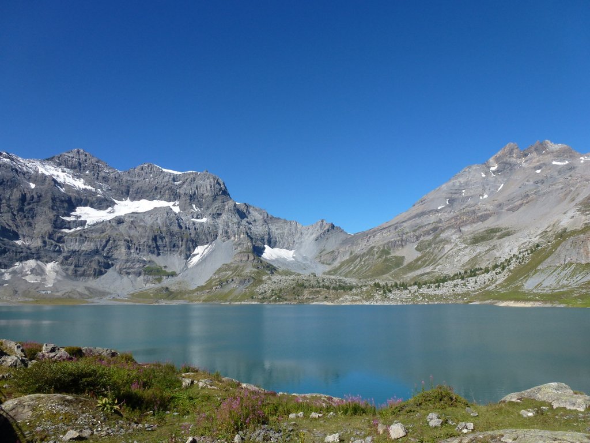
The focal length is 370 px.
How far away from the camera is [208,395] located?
20.0 metres

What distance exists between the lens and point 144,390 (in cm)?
1839

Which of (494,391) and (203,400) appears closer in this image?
(203,400)

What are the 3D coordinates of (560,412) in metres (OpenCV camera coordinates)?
(10.92, 7.84, 15.20)

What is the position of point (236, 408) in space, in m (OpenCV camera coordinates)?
(-2.51, 7.99, 15.83)

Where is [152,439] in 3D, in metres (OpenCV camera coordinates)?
(-4.96, 7.62, 12.90)

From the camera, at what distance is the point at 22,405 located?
12.9 m

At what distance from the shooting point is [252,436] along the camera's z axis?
45.3 ft

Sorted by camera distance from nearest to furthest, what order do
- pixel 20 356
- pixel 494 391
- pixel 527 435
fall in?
pixel 527 435 < pixel 20 356 < pixel 494 391

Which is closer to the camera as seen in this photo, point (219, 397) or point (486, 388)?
point (219, 397)

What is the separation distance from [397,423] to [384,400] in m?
22.6

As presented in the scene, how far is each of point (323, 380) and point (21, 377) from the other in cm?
3458

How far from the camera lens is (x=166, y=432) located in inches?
546

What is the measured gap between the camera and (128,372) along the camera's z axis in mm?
21312

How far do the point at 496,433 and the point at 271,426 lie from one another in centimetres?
837

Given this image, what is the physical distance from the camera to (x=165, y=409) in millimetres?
17031

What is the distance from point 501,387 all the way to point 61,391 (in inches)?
1577

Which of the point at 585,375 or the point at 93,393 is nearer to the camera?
the point at 93,393

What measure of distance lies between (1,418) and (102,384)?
471 centimetres

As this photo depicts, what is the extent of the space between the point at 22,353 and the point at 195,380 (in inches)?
441

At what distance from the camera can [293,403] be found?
19203 mm

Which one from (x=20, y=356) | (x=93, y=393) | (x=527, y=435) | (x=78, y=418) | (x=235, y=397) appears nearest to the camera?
(x=527, y=435)

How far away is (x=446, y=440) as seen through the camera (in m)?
12.0
